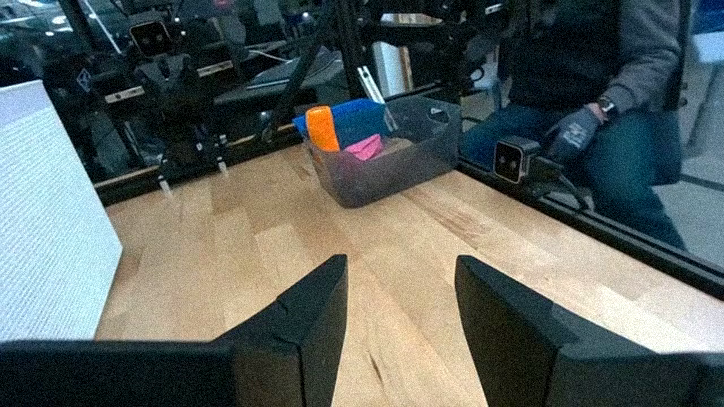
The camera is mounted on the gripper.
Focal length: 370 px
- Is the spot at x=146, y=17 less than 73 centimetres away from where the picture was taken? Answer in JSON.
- {"result": true}
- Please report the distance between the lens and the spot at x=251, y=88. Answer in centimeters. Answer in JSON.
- {"result_cm": 72.9}
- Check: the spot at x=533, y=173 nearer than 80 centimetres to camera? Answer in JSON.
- {"result": true}
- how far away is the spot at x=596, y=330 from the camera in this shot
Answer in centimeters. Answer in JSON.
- {"result_cm": 6.4}
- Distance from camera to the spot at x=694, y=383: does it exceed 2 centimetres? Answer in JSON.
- {"result": true}
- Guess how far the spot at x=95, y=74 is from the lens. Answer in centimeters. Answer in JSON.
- {"result_cm": 49.4}
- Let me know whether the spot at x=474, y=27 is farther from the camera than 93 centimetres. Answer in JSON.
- {"result": false}
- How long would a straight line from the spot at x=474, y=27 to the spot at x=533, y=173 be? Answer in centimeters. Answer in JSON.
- {"result_cm": 38.0}
